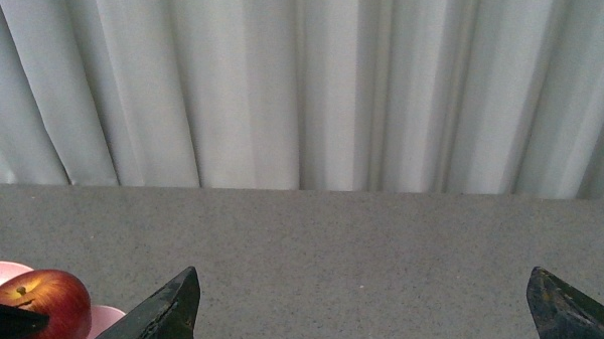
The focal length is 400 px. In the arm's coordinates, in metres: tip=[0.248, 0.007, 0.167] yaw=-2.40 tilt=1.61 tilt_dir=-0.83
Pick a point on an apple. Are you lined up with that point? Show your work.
Apple: pixel (54, 293)
Spot straight below the gripper: below the picture
Gap right in the picture ≈ -0.205 m
Gap up in the picture ≈ 0.139 m
Picture right, in the arm's axes = (cos(yaw), sin(yaw)) = (cos(-2.40), sin(-2.40)) = (-0.737, -0.675)
Picture up, in the arm's axes = (-sin(yaw), cos(yaw)) = (0.675, -0.737)
Move = gap right × picture right + gap up × picture up = -0.205 × (-0.737, -0.675) + 0.139 × (0.675, -0.737) = (0.245, 0.036) m
Goal = tip + move = (0.248, 0.007) + (0.245, 0.036) = (0.493, 0.043) m
Distance to move = √(0.245² + 0.036²) = 0.248 m
Lined up (within 0.02 m)? 0.248 ≥ 0.02, so no
